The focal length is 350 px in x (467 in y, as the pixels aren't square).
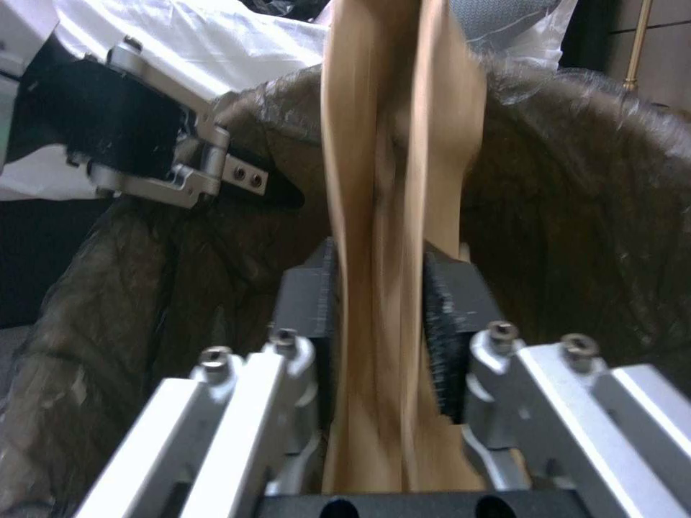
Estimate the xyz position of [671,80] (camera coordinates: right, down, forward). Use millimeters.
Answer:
(769, -316, 817)

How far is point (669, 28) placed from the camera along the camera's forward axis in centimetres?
80.8

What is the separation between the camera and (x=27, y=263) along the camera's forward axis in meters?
0.443

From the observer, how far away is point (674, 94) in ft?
2.674

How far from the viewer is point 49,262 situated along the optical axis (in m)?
0.455

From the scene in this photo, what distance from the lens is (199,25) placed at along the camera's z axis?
0.438 meters

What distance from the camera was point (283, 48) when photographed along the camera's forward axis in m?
0.501

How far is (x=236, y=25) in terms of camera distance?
46.3 centimetres

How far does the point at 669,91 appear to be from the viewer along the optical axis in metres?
0.824
